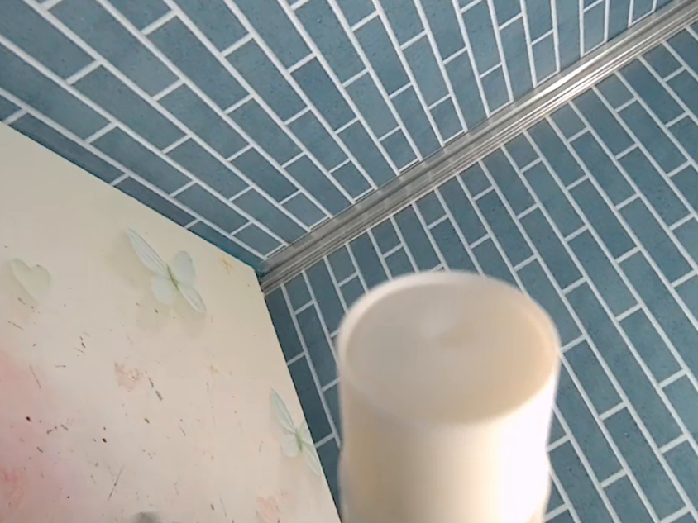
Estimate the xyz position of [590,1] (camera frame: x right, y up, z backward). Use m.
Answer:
(0.329, 0.329, -0.697)

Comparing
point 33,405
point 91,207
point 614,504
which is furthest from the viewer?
point 614,504

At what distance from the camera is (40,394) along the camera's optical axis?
0.418 metres

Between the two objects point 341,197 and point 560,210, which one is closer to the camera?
point 560,210

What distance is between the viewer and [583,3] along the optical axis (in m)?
0.696

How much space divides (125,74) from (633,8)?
67.5 centimetres

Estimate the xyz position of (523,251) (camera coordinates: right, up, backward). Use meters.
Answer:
(0.251, 0.011, -0.764)

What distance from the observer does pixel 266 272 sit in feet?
2.936

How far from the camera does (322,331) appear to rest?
85.3cm

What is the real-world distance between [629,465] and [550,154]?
41.1cm

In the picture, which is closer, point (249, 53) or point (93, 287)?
point (93, 287)

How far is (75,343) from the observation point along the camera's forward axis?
0.471 m

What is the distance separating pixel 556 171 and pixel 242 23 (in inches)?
18.66

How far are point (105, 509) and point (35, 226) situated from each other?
22.1 centimetres

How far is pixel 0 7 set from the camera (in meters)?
0.476

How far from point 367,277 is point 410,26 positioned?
35.5 cm

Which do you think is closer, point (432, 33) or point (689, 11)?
point (432, 33)

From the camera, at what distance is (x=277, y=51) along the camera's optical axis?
595 mm

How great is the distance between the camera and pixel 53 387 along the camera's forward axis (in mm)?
431

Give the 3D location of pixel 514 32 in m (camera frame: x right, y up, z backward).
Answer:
(0.220, 0.280, -0.693)

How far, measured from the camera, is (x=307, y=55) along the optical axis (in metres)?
0.610

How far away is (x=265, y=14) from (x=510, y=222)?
1.403 feet

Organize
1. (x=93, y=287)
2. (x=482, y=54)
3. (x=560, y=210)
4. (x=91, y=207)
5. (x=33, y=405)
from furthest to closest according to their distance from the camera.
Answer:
(x=560, y=210) → (x=482, y=54) → (x=91, y=207) → (x=93, y=287) → (x=33, y=405)
